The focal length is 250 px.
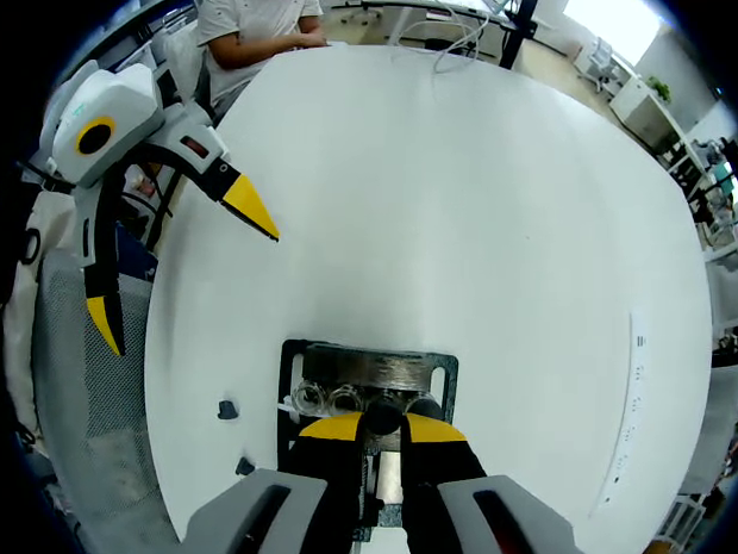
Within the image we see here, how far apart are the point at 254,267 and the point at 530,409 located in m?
0.282

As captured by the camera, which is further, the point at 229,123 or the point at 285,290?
the point at 229,123

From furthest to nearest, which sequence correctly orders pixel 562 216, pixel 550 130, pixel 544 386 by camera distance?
pixel 550 130
pixel 562 216
pixel 544 386

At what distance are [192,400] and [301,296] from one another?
15.7 cm

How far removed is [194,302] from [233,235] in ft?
0.252

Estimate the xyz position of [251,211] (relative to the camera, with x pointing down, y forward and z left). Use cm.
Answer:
(-4.2, 14.4, 7.4)

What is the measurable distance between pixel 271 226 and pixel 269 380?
4.84 inches

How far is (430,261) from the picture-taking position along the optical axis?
20.8 cm

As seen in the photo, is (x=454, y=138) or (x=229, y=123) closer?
(x=454, y=138)

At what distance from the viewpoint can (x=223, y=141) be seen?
262 millimetres

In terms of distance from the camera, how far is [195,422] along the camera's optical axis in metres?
0.173

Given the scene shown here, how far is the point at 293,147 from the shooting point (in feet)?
0.814

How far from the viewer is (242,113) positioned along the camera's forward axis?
10.89 inches

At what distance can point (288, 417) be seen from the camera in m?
0.173

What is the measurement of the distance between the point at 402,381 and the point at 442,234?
5.21 inches

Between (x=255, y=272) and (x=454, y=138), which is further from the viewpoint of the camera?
(x=454, y=138)

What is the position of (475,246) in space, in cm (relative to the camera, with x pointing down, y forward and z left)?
(-2.9, 21.1, -9.5)

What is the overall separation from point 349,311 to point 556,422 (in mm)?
228

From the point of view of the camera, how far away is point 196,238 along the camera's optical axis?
0.223 m

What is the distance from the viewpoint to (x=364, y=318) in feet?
0.646

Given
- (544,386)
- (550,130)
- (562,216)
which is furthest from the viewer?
(550,130)

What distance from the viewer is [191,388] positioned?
0.597 ft

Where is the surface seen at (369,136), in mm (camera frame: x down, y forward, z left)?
(-156, 249, 0)
